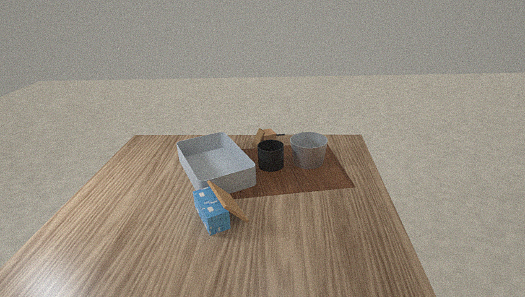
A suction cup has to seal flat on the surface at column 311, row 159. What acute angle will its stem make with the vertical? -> 81°.
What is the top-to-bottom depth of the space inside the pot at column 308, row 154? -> 3 inches.
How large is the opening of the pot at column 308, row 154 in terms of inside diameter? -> 5 inches.
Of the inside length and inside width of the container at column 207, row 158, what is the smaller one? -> 7 inches.
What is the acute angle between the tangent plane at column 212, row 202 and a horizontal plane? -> 0°.
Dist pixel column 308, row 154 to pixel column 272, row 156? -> 5 inches.
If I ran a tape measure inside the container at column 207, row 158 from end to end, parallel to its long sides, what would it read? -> 12 inches.
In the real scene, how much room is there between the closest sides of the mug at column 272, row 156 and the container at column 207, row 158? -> 2 inches.
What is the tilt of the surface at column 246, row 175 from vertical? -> 0°.
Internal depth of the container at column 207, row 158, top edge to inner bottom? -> 3 inches.
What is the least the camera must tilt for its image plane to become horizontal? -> 63°.
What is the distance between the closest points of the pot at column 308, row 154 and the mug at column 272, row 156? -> 1 inch.
